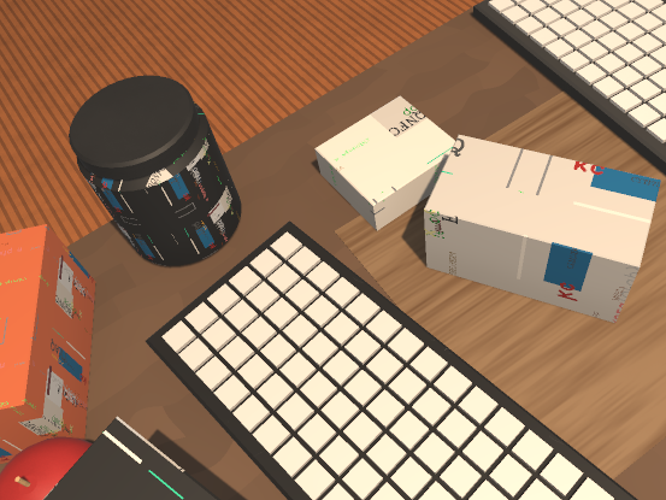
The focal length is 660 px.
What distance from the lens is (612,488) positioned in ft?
1.140

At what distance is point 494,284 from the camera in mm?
437

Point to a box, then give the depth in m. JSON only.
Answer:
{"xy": [25, 342], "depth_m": 0.383}

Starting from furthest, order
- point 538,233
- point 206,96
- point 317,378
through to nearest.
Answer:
point 206,96 → point 317,378 → point 538,233

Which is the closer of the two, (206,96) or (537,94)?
(537,94)

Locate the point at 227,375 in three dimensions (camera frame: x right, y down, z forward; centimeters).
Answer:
(-6.6, 7.8, 41.5)

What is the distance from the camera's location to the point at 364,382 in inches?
15.69

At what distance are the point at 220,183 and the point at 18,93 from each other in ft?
4.751

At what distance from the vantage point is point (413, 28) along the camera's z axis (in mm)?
1601

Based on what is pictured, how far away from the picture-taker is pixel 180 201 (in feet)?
1.415

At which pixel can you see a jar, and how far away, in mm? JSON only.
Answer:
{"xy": [157, 169], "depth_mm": 408}

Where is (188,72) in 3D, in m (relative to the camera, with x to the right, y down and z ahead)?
(-0.352, -0.432, 1.626)

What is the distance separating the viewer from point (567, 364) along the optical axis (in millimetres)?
403

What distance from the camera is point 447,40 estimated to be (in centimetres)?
58.6

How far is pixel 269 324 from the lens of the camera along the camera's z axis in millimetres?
434

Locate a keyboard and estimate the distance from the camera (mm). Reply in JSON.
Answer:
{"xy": [377, 411], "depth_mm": 387}

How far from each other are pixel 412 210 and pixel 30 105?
1.440 meters

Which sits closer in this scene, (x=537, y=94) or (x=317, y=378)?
(x=317, y=378)

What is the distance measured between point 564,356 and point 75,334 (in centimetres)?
31.4

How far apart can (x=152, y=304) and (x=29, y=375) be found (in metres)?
0.113
